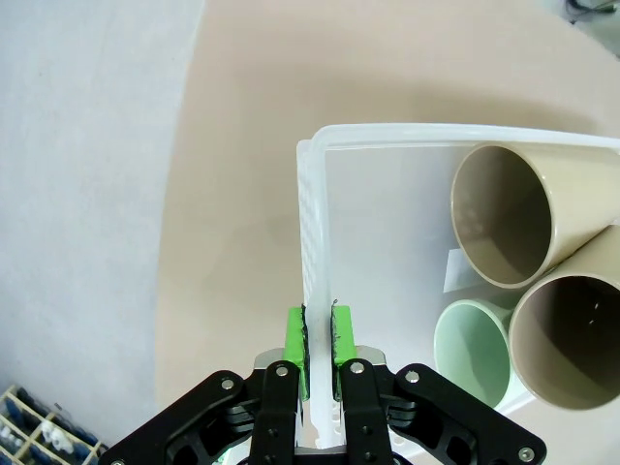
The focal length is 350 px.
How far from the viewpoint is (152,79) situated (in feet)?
3.68

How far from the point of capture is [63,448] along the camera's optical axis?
1.93 meters

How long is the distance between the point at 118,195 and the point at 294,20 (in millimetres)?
1316

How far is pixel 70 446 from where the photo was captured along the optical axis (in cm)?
197.6

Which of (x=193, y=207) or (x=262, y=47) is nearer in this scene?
(x=262, y=47)

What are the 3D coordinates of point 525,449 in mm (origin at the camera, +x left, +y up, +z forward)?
(-57, -56, 68)

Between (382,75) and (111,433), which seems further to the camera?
(111,433)

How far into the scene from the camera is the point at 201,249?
326 millimetres

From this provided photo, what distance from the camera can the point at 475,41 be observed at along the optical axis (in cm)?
23.1

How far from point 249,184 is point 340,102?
0.341 ft

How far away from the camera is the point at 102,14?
1034mm

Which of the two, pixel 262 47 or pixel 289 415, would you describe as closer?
pixel 289 415

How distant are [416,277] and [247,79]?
0.20 meters

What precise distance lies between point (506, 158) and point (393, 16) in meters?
0.14

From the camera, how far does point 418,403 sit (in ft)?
0.32

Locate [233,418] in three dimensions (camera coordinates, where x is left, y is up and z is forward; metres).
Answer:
(0.024, -0.058, 0.101)

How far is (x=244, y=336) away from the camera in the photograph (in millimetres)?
355

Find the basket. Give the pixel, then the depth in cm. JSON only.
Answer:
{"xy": [312, 252], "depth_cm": 15.5}
